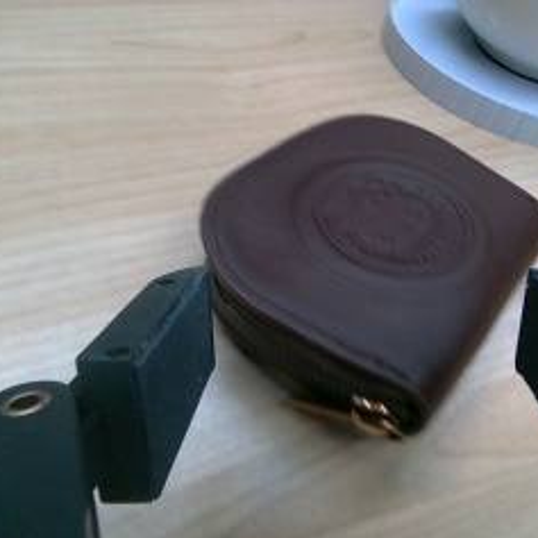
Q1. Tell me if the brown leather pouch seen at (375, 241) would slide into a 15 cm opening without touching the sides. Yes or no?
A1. yes

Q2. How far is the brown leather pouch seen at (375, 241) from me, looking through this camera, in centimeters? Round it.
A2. 14

